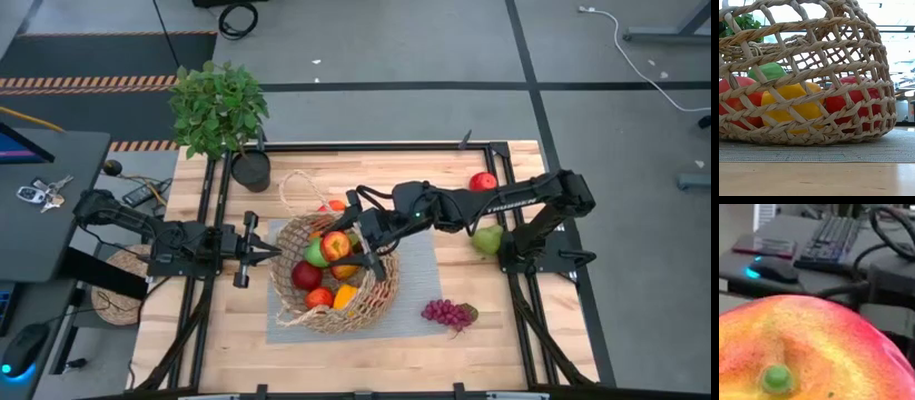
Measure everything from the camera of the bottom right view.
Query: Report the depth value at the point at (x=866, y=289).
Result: 40.9 centimetres
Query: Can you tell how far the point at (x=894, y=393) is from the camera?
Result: 7.9 centimetres
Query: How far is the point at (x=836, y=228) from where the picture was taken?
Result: 120.0 centimetres
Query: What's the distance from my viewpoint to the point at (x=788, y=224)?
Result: 126.7 centimetres
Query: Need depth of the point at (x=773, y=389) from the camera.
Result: 7.6 centimetres
